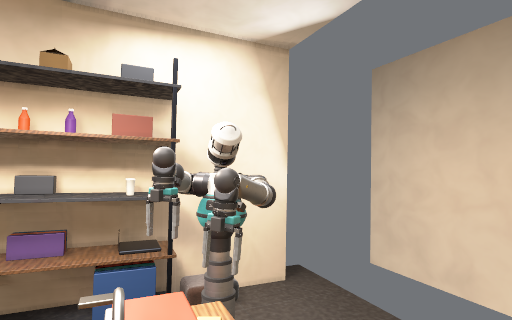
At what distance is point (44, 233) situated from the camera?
2244mm

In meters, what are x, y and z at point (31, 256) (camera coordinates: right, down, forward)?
(-1.641, 0.705, 2.184)

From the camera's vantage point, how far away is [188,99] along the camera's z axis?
9.650 feet

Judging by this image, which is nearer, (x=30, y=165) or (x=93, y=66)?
(x=30, y=165)

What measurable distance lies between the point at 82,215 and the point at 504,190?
3.708m

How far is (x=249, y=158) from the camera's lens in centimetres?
320.3

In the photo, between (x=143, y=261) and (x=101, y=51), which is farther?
(x=101, y=51)

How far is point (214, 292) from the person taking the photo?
1.333m

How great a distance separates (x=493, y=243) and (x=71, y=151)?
150.82 inches

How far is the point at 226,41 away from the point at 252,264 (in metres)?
2.370

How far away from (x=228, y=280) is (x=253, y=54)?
2.544 m

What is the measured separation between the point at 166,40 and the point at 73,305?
247.2cm

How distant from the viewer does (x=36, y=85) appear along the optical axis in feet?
7.957

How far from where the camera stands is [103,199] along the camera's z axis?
2.166 meters

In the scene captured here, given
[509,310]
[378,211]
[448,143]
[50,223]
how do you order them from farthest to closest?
[378,211] > [448,143] > [509,310] > [50,223]

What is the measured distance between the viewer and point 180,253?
9.442 feet

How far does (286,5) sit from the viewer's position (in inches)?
99.18

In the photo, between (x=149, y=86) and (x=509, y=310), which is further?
(x=509, y=310)

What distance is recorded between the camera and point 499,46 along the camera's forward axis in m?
2.746

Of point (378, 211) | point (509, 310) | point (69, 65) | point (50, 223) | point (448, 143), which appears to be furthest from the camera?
point (378, 211)

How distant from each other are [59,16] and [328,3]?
88.51 inches

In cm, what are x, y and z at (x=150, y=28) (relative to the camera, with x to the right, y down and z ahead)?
(-99.0, -123.5, 280.5)

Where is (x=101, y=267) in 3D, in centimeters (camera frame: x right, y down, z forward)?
(-118.3, 82.3, 228.8)
